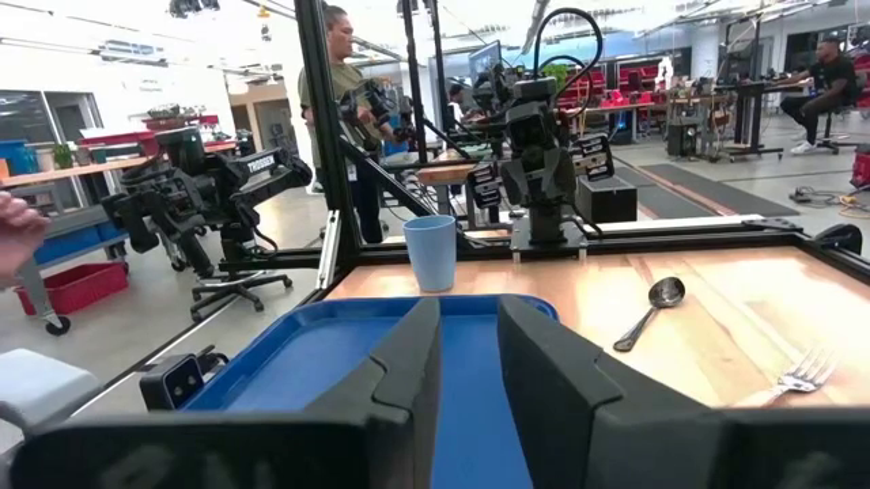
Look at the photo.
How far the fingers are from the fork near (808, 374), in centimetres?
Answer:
~41.6 centimetres
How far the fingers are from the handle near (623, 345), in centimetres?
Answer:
~39.7 centimetres
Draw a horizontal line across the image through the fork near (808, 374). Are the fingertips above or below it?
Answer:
above
